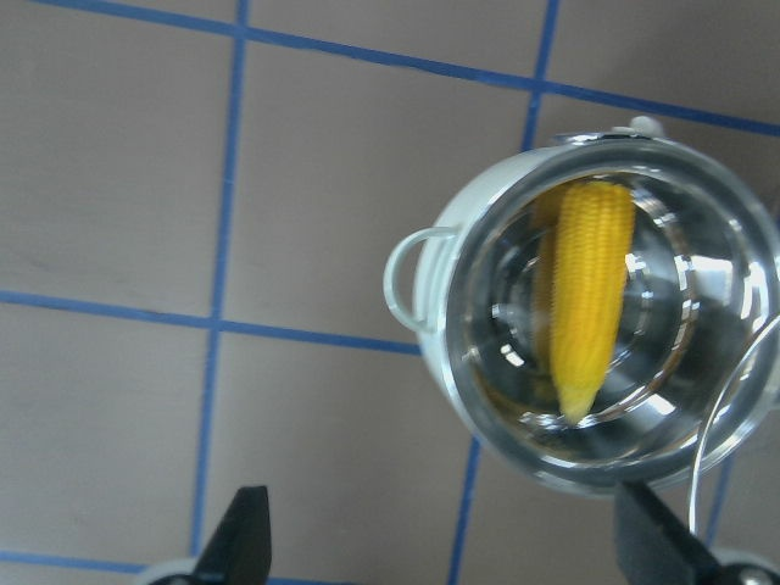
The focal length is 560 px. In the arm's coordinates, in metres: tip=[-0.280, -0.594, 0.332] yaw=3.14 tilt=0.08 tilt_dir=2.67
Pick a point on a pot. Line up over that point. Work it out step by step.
Pot: pixel (702, 262)
Spot straight below the gripper: (380, 307)
Gap right in the picture: about 0.229 m
Gap up in the picture: about 0.042 m
Picture right, in the arm's axes = (cos(yaw), sin(yaw)) = (cos(3.14), sin(3.14)) = (-1.000, 0.002)
Picture up, in the arm's axes = (-sin(yaw), cos(yaw)) = (-0.002, -1.000)
Move = gap right * picture right + gap up * picture up = 0.229 * (-1.000, 0.002) + 0.042 * (-0.002, -1.000) = (-0.229, -0.042) m
New position = tip + move = (-0.280, -0.594) + (-0.229, -0.042) = (-0.509, -0.636) m
Distance to move = sqrt((-0.229)^2 + (-0.042)^2) = 0.233 m
Lined up to begin with (within 0.02 m)? 0.233 >= 0.02, so no
